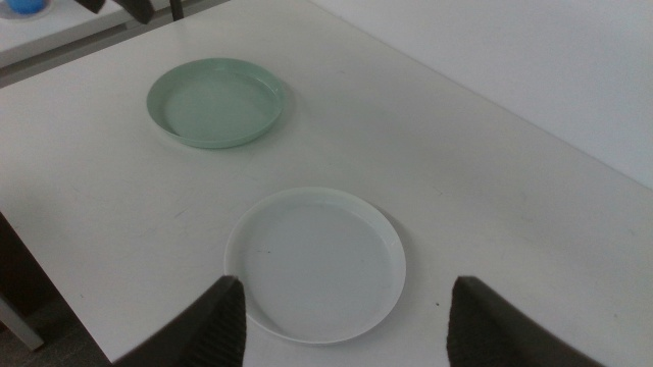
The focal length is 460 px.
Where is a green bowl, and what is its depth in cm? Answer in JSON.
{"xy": [214, 102], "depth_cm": 65.4}
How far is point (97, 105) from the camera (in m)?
0.64
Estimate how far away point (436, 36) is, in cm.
73.3
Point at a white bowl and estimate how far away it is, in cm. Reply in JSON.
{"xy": [316, 263], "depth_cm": 48.3}
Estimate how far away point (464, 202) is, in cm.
55.2
